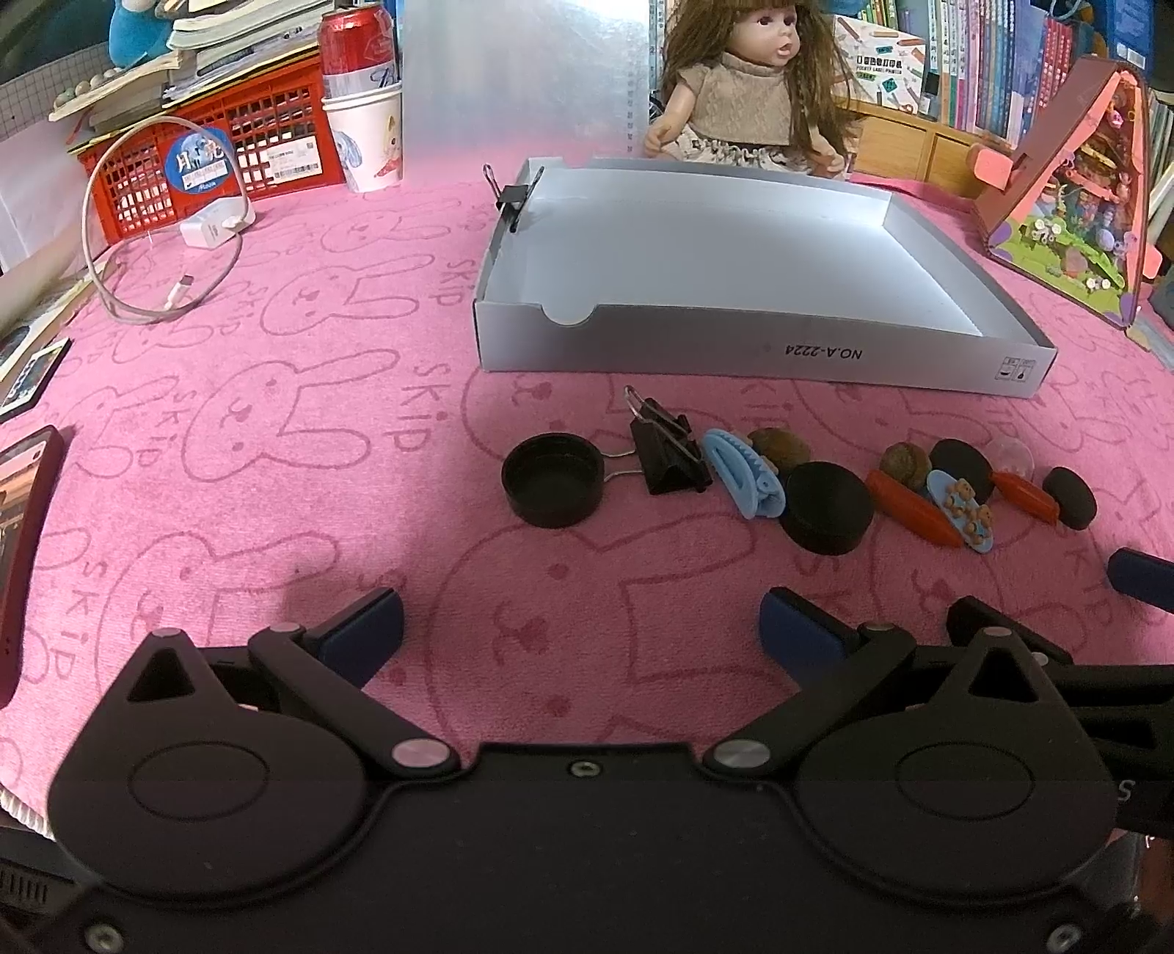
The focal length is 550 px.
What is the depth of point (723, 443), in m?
0.184
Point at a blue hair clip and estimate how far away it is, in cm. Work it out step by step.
Pixel: (743, 472)
Edge pixels: (725, 484), (764, 461)
Size in the image = √((764 - 725)² + (484 - 461)²) = 45 px
Physical size ≈ 1.5 cm
Distance from the camera = focal length · physical size / size in the image = 550 · 1.5 / 45 = 18.3 cm
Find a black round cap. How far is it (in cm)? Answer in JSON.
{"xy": [825, 518], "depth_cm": 16.7}
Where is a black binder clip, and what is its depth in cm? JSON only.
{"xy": [511, 200], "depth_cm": 29.1}
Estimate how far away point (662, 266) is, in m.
0.298
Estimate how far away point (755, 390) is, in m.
0.225
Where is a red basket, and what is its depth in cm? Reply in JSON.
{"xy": [275, 107], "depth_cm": 39.8}
